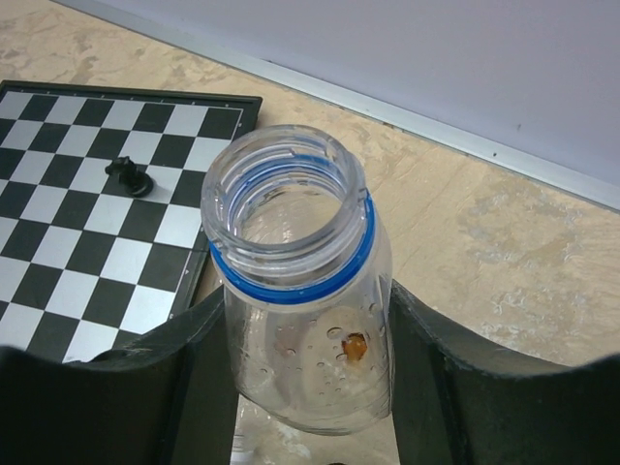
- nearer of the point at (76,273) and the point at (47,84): the point at (76,273)
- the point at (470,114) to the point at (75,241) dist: 35.8 centimeters
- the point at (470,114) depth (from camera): 32.7 centimeters
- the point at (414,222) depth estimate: 30.8 centimeters
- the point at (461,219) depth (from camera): 30.3 centimeters
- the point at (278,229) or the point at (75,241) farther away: the point at (75,241)
